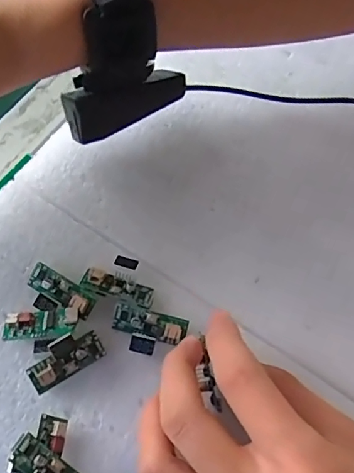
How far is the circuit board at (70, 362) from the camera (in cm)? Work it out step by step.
Opposite edges: (29, 379), (98, 336)
Actual span ≈ 3.9 cm
Apparent span = √((98 - 29)² + (379 - 336)²) = 81 px
Focal length ≈ 490 px
Distance from the camera = focal length × actual span / apparent span = 490 × 3.9 / 81 = 23.6 cm
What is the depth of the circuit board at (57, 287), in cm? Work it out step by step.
Opposite edges: (31, 272), (92, 309)
Actual span ≈ 3.7 cm
Apparent span = √((92 - 31)² + (309 - 272)²) = 71 px
Distance from the camera = focal length × actual span / apparent span = 490 × 3.7 / 71 = 25.5 cm
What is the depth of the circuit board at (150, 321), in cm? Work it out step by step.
Opposite edges: (114, 314), (186, 333)
Actual span ≈ 3.9 cm
Apparent span = √((186 - 114)² + (333 - 314)²) = 74 px
Distance from the camera = focal length × actual span / apparent span = 490 × 3.9 / 74 = 25.8 cm
